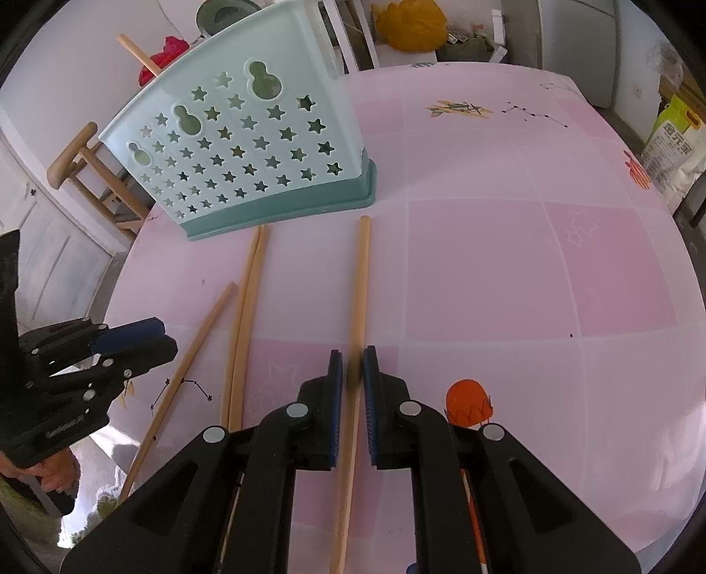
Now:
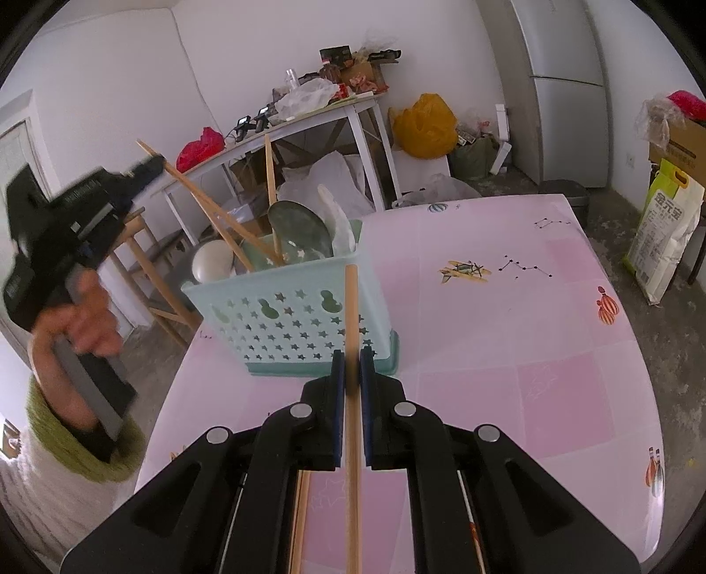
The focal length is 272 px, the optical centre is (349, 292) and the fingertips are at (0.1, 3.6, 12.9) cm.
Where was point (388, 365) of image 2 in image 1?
[362, 190]
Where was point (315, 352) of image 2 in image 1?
[256, 180]
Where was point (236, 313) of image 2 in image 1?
[155, 143]
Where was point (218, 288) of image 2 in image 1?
[131, 113]
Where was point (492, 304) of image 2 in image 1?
[499, 138]
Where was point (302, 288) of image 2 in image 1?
[225, 69]
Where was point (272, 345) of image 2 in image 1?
[203, 183]
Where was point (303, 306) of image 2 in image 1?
[229, 98]
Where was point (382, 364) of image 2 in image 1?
[352, 186]
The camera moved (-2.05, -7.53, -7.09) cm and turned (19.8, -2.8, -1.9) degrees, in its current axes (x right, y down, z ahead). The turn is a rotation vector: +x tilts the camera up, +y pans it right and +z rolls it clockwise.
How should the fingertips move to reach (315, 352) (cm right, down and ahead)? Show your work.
Same point in image 1: (256, 180)
Lens distortion: too large to triangulate
Depth by eye ≈ 25.7 cm
Right of the camera ≈ -3.3 cm
Down from the camera ≈ 5.8 cm
Offset = (right, down, depth) - fingertips = (-3.3, 5.8, 25.7) - (0.1, 3.6, 12.9) = (-3.4, 2.2, 12.8) cm
Between the fingers? no
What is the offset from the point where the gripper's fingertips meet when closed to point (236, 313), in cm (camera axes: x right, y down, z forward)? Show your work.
Same point in image 1: (155, 143)
Lens distortion: too large to triangulate
Depth by eye ≈ 23.6 cm
Right of the camera ≈ -10.4 cm
Down from the camera ≈ 2.0 cm
Offset = (right, down, depth) - fingertips = (-10.4, 2.0, 23.6) - (0.1, 3.6, 12.9) = (-10.5, -1.6, 10.7) cm
Between the fingers? no
